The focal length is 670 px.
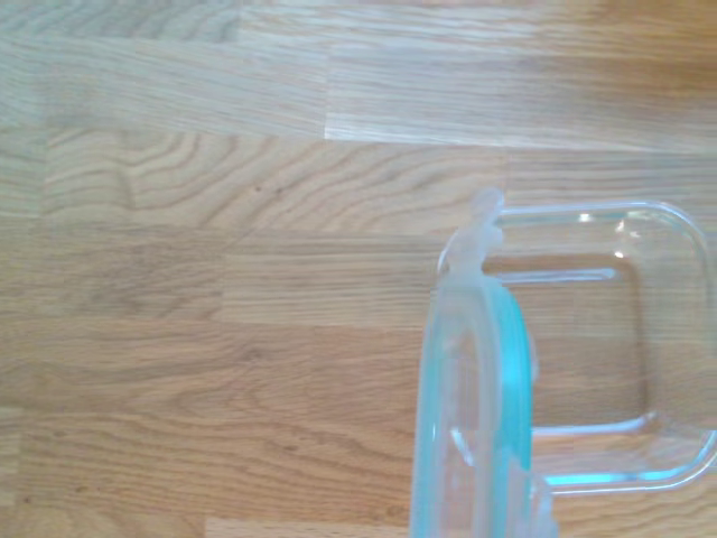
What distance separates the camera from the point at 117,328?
0.36 meters

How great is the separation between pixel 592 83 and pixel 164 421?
0.29 meters

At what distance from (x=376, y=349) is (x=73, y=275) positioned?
0.550 feet

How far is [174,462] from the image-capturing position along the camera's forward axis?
35.5 centimetres

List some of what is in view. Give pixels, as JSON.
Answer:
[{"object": "glass dish", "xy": [627, 336]}]

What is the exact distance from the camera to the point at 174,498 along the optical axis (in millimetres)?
354

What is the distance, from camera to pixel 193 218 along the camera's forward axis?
1.197 ft

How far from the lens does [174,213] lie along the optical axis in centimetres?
36.5

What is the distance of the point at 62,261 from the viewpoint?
364 millimetres

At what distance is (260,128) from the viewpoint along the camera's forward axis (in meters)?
0.37

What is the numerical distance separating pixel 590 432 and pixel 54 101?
1.108ft

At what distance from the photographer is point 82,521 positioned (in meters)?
0.35

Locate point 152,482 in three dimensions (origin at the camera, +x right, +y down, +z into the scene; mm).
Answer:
(-112, 110, 354)

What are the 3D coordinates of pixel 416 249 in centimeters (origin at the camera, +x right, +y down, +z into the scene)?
(2.6, -1.3, 36.2)

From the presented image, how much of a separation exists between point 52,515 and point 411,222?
0.24 m
